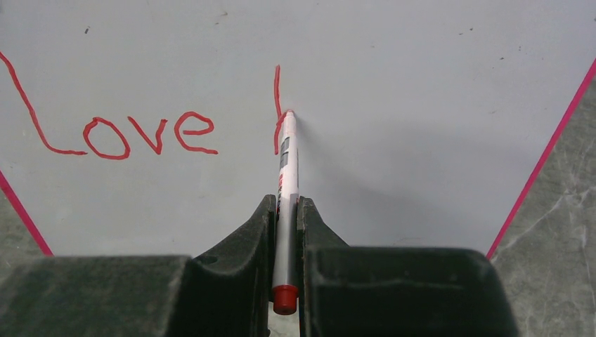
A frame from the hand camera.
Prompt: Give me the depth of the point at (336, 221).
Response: Maybe 268mm.

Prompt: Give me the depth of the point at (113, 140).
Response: Maybe 203mm.

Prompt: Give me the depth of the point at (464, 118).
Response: Maybe 224mm.

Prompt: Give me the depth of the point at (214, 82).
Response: Maybe 190mm.

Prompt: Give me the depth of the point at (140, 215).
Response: Maybe 239mm.

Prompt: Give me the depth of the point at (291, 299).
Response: Maybe 97mm.

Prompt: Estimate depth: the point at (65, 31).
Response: The point at (65, 31) sits about 165mm away.

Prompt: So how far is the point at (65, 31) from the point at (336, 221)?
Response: Around 225mm.

